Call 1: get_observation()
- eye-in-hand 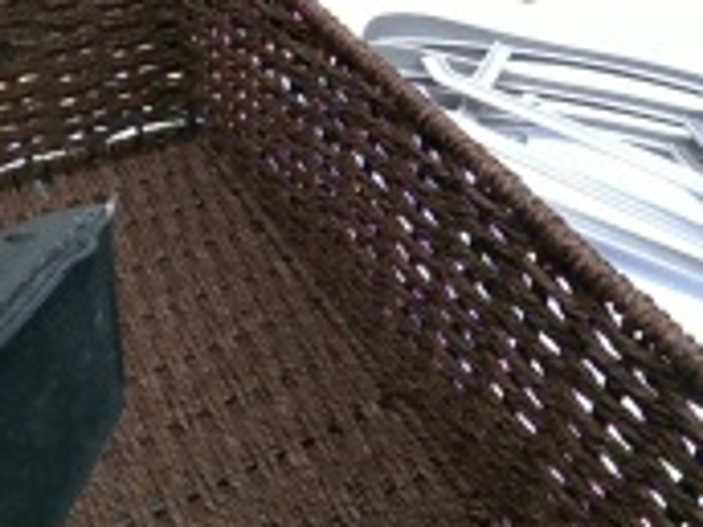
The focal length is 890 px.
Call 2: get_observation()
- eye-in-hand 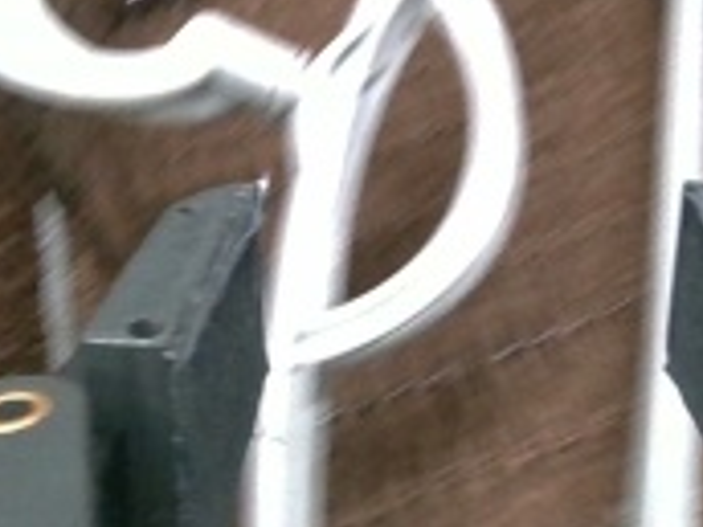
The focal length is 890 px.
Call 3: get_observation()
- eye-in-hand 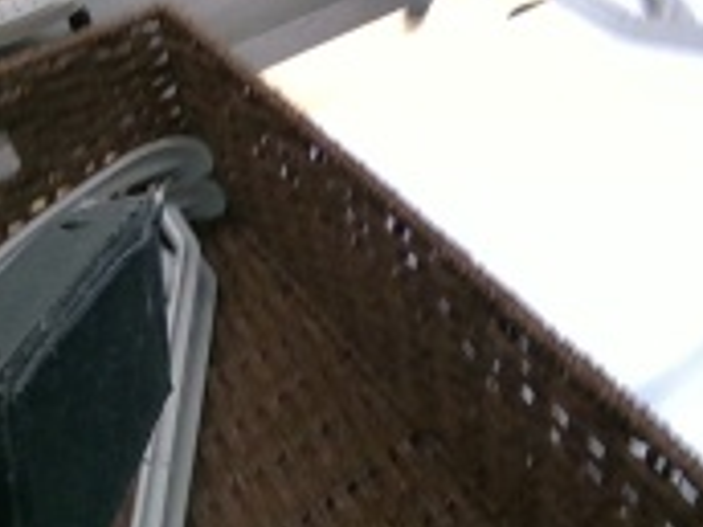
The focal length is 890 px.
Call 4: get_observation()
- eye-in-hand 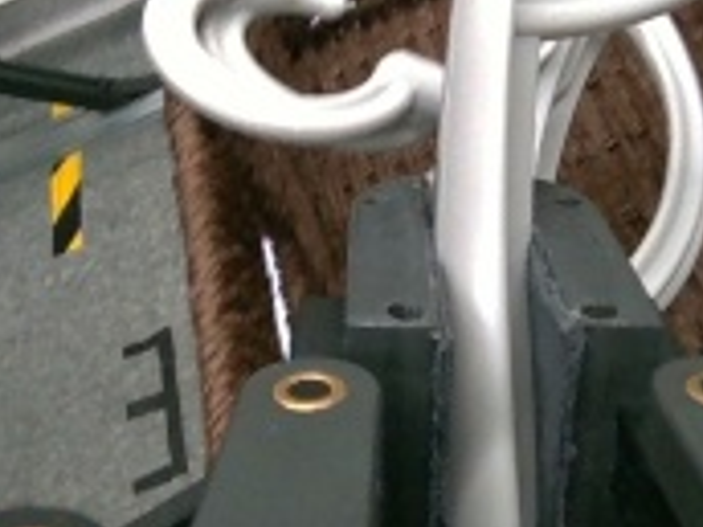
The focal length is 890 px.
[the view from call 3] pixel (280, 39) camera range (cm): 178.8
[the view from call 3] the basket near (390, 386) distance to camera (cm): 35.3
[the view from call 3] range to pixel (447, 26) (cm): 60.7
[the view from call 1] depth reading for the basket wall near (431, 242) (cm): 25.1
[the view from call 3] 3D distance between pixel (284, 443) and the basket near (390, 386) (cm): 4.7
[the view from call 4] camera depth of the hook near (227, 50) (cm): 20.5
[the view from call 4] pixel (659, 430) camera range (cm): 7.2
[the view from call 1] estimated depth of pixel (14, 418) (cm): 7.7
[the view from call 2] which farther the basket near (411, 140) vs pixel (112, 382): basket near (411, 140)
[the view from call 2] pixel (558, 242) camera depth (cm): 25.8
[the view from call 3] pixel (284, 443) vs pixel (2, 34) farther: pixel (2, 34)
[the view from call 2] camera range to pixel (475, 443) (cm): 23.3
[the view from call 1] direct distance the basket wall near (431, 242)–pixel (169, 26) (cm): 19.0
